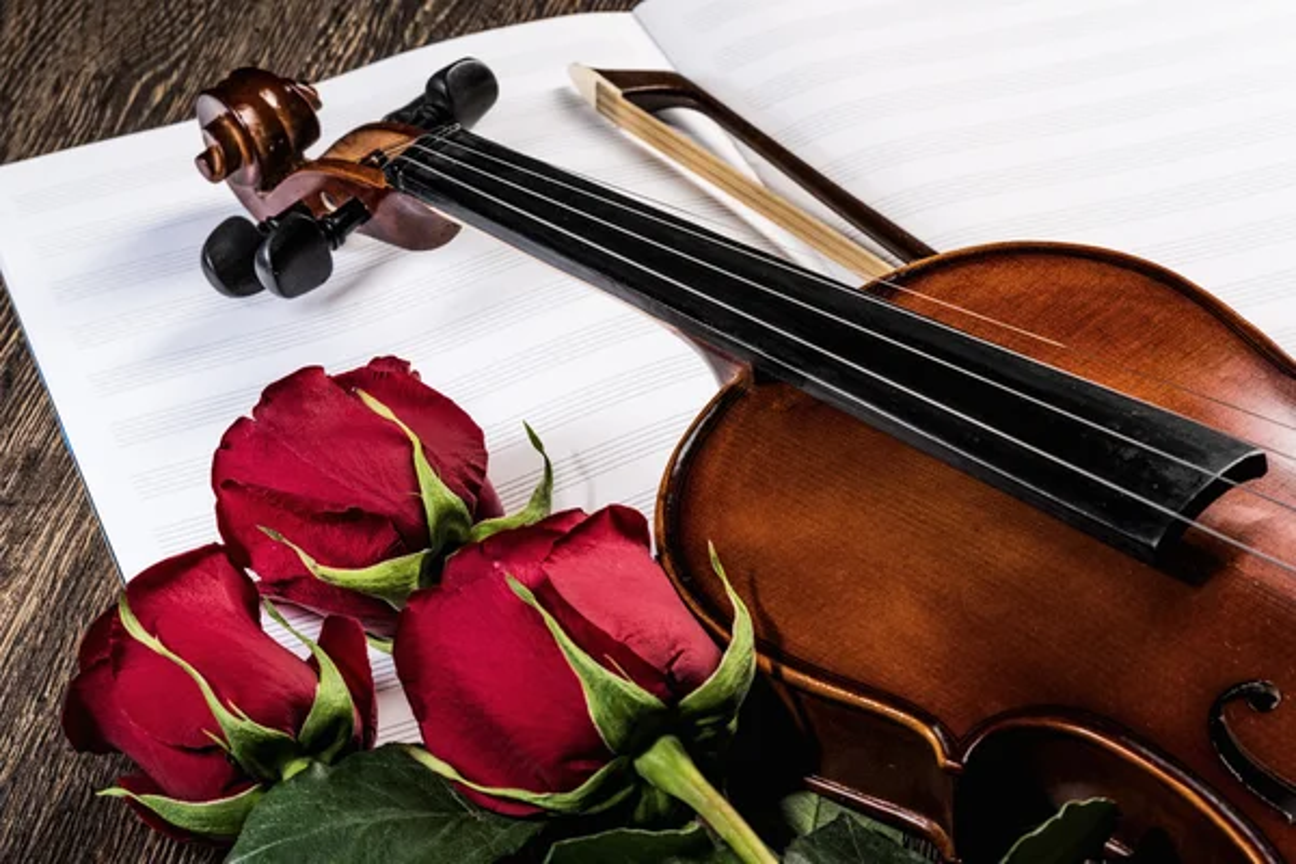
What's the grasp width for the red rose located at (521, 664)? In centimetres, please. 6.6 centimetres.
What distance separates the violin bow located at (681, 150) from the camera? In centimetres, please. 79.3 centimetres.
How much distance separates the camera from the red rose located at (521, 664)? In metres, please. 0.522 metres.
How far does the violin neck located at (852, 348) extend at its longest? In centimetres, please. 23.7 centimetres.
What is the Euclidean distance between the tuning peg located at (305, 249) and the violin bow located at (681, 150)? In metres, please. 0.140 metres.
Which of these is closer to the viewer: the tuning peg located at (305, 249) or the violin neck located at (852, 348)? The violin neck.
